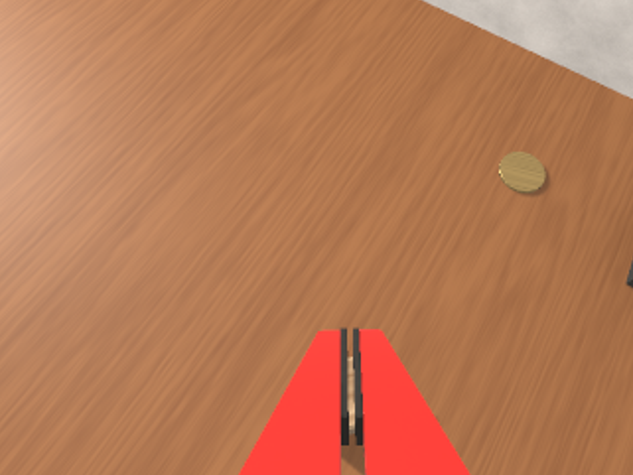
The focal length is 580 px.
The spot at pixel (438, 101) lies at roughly 272 millimetres from the camera.
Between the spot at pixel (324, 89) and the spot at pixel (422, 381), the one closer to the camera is the spot at pixel (422, 381).
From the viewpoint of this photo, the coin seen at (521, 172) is 254 millimetres away.
